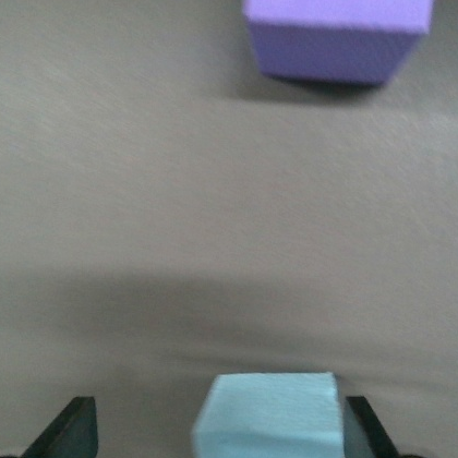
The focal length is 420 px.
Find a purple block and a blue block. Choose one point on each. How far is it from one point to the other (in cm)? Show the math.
Purple block: pixel (337, 37), depth ≈ 15.2 cm
Blue block: pixel (266, 448), depth ≈ 16.3 cm
Offset in the image plane ≈ 15.6 cm
Depth offset = 16.3 − 15.2 = 1.1 cm
Straight-line distance = √(offset in the image plane² + depth offset²) = √(15.6² + 1.1²) = 15.6 cm
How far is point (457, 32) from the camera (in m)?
0.190
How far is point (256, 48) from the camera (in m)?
0.171
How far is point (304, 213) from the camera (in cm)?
20.7
